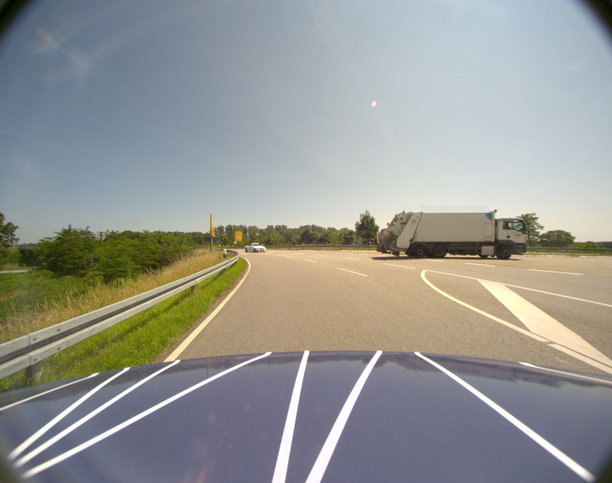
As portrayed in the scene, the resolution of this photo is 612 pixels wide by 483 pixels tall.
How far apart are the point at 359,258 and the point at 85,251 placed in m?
52.2

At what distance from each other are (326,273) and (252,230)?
2393 inches

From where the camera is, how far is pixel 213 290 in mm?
7022

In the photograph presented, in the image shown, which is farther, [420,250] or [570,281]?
[420,250]

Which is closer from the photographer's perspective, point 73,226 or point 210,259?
point 210,259

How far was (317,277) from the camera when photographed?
9894 millimetres

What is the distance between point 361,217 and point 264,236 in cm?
4194

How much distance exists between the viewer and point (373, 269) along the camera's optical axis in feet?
38.4

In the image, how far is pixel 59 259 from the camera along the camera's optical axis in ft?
144

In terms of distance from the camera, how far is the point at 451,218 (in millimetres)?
15585

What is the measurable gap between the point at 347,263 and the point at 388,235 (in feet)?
13.7

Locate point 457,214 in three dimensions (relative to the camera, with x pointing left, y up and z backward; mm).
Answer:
(-10814, 2080, -15476)

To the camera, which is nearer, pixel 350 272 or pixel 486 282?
pixel 486 282

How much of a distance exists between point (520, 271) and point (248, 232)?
174ft

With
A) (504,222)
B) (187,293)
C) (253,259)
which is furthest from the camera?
(253,259)

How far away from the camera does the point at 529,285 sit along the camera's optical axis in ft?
22.0

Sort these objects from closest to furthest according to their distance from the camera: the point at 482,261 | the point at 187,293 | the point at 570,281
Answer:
the point at 187,293 < the point at 570,281 < the point at 482,261

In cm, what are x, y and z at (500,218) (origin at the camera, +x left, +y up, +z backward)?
(-1355, 176, -1509)

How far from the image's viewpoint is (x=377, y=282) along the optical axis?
818 cm

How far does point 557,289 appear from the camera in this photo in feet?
19.8

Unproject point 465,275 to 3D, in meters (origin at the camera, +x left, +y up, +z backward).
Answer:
(-6.56, -1.31, -8.92)

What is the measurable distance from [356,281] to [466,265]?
7.27 m

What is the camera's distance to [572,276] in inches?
304
